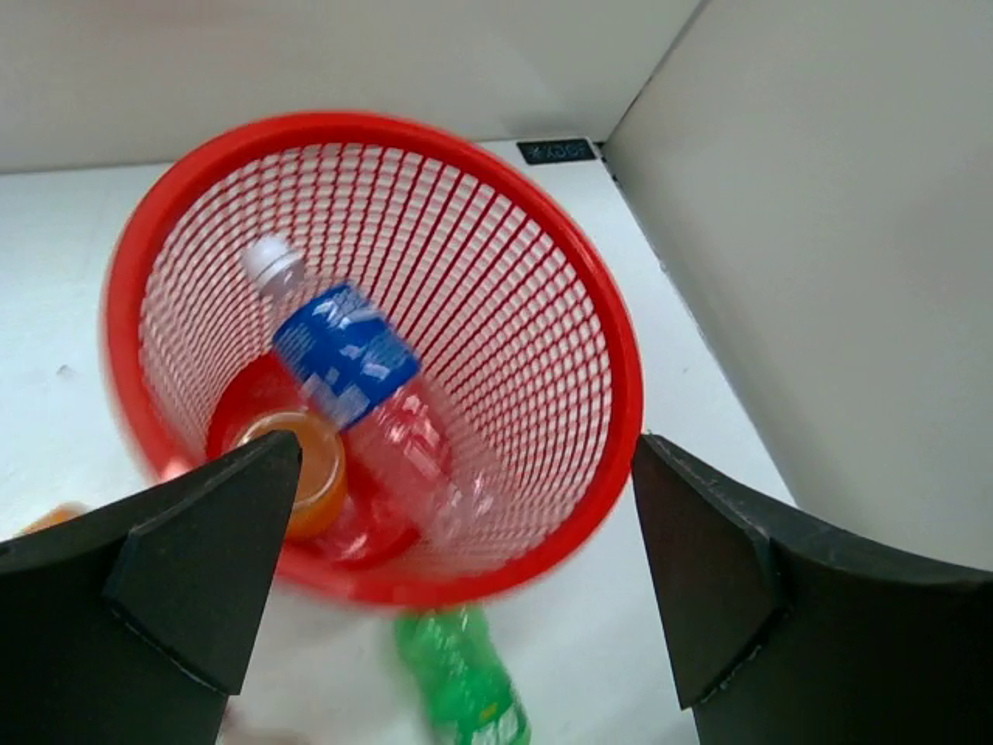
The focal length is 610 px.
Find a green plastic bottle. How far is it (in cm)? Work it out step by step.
Location: (446, 647)
Endpoints: (422, 697), (501, 664)
Size in the image = sqrt((501 - 422)**2 + (697 - 664)**2) = 86 px
True size ~ 5.7 cm
Depth = focal length * true size / size in the image = 610 * 5.7 / 86 = 40.4 cm
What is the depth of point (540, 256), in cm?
41.1
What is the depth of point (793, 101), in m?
0.608
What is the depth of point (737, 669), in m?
0.088
